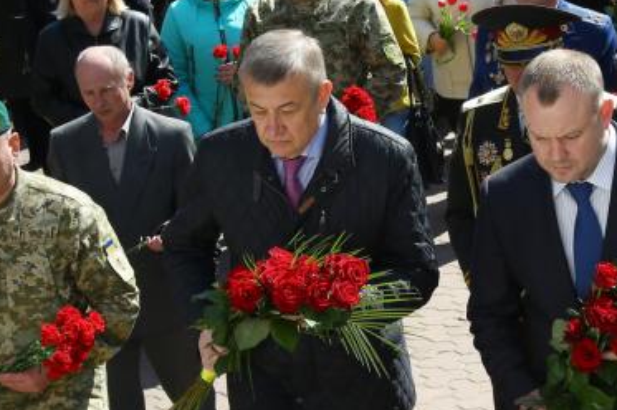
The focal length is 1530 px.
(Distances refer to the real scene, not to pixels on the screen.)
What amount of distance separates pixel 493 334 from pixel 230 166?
3.65ft

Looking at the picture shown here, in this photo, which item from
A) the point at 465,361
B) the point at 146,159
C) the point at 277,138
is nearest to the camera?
the point at 277,138

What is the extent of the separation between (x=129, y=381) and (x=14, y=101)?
17.9ft

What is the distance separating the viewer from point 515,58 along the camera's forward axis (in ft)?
20.3

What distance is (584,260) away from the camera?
477cm

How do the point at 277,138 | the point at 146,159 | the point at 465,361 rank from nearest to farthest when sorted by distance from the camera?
the point at 277,138 → the point at 146,159 → the point at 465,361

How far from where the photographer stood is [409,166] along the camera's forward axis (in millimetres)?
5226

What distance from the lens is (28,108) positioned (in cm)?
1216

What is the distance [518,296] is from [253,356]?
0.92m

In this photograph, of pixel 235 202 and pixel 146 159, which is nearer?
pixel 235 202

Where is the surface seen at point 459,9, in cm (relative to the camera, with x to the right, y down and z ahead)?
(96, -125, 973)

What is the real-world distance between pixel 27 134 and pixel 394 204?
7.50 meters

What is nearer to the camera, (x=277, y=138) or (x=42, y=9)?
(x=277, y=138)

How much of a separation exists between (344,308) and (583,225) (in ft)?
2.60

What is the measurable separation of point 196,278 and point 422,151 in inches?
174

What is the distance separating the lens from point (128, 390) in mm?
7020

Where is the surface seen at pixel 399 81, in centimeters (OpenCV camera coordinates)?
(49, -66, 827)

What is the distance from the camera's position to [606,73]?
6.82 metres

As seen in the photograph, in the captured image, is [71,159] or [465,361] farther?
[465,361]

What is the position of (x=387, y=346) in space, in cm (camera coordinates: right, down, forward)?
(27, 48, 515)

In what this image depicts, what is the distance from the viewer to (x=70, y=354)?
5.44m

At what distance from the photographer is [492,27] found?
643cm

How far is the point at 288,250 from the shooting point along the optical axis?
5159 mm
